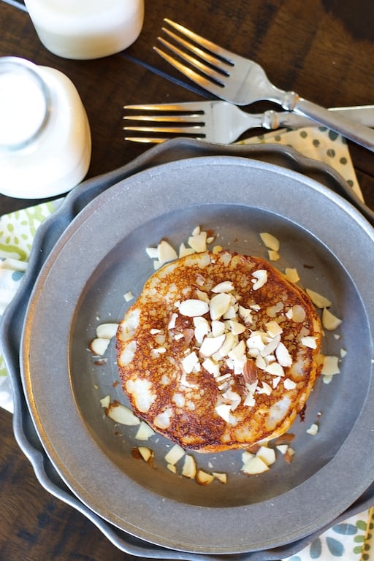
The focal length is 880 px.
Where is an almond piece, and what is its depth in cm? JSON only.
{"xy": [122, 414], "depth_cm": 51.2}
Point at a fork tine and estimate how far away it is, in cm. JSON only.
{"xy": [169, 107], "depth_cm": 51.4}
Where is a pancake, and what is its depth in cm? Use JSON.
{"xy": [218, 351], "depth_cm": 48.3}
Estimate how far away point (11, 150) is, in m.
0.46
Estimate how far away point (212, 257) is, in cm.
50.8
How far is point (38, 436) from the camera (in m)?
0.49
